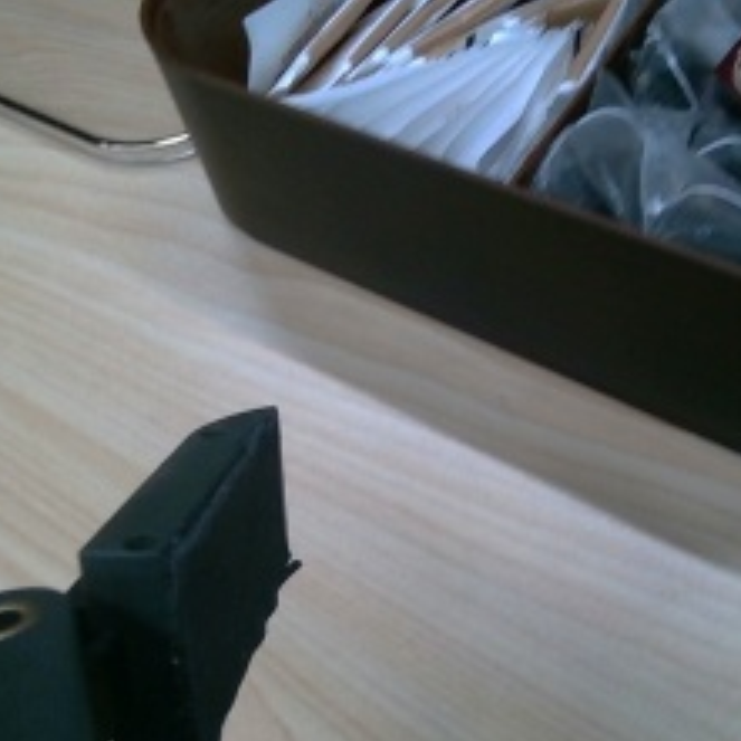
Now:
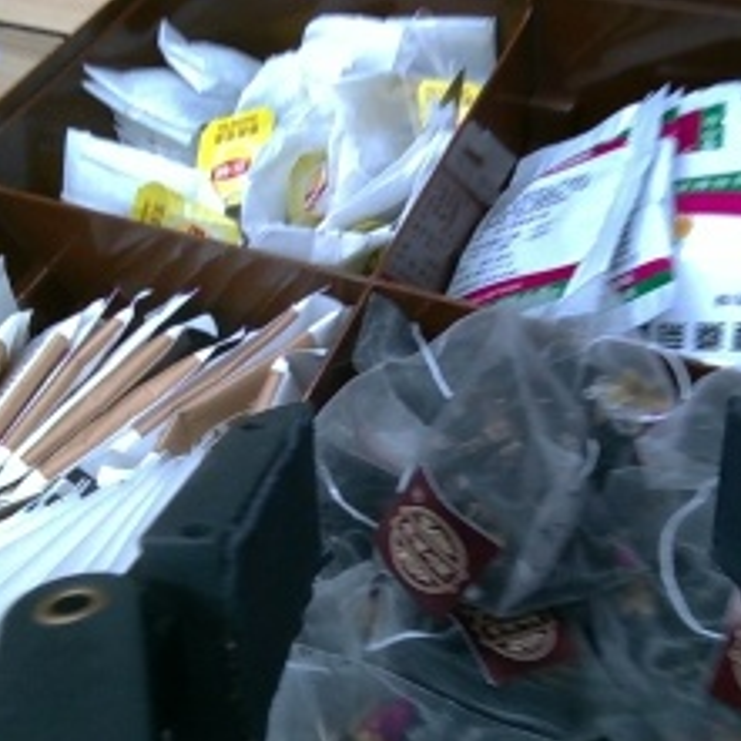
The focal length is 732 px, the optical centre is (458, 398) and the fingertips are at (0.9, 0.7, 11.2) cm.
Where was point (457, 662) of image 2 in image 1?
out of view
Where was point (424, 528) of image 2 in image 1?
out of view
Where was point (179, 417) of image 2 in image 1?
[548, 13]
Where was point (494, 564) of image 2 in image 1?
out of view
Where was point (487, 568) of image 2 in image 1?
out of view
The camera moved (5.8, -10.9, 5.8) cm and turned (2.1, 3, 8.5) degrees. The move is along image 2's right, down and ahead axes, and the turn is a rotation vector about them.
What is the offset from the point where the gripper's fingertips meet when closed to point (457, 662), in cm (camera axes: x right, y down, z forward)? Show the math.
Match in image 1: out of view, so can't triangulate
Depth by eye: about 13.0 cm
Right of the camera = (x - centre x) * depth / focal length = (457 - 458) * 13.0 / 732 = 0.0 cm
Down from the camera = (y - centre y) * depth / focal length = (662 - 398) * 13.0 / 732 = 4.7 cm
From the fingertips = (right, down, depth) - fingertips = (0.0, 4.7, 13.0) - (0.9, 0.7, 11.2) = (-0.9, 4.0, 1.8) cm
If I closed now, would that point be between the fingertips? no
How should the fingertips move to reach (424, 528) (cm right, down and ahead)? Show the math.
Match in image 1: out of view, so can't triangulate
Depth by eye: about 12.2 cm
Right of the camera = (x - centre x) * depth / focal length = (424 - 458) * 12.2 / 732 = -0.6 cm
Down from the camera = (y - centre y) * depth / focal length = (528 - 398) * 12.2 / 732 = 2.2 cm
From the fingertips = (right, down, depth) - fingertips = (-0.6, 2.2, 12.2) - (0.9, 0.7, 11.2) = (-1.5, 1.5, 1.0) cm
If I closed now, would that point be between the fingertips? maybe
